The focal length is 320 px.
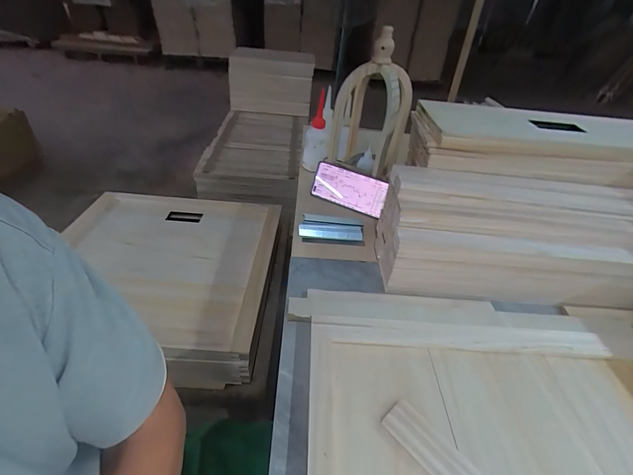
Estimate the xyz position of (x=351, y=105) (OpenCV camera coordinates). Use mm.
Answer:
(75, -284, 690)

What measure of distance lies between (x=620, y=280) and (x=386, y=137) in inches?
16.41

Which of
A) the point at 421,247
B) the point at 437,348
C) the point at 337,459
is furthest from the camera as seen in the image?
the point at 421,247

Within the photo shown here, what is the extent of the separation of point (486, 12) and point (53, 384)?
1721mm

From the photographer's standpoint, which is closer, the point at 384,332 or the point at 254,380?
the point at 384,332

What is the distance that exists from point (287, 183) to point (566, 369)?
1.07 m

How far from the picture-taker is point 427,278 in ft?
1.56

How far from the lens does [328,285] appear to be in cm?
50.7

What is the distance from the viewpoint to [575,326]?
45.2 cm

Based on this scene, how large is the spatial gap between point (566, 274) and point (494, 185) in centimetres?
16.2

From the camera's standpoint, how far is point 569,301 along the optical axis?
1.605 ft

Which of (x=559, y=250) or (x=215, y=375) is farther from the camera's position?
(x=215, y=375)

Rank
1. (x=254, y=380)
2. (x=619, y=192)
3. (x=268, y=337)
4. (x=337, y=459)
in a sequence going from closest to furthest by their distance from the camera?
1. (x=337, y=459)
2. (x=619, y=192)
3. (x=254, y=380)
4. (x=268, y=337)

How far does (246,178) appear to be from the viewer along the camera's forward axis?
1.30m

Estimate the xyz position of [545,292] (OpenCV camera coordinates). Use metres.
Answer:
(0.343, 0.082, 0.479)

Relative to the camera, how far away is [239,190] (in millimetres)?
1310

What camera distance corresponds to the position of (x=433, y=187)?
0.48 m

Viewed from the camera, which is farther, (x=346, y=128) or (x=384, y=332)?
(x=346, y=128)

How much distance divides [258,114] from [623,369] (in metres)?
1.69

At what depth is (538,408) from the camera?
13.95 inches

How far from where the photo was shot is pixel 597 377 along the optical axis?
1.305 feet

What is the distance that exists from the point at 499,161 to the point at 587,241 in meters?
0.17

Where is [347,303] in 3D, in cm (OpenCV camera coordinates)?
(4.4, 9.3, 45.5)
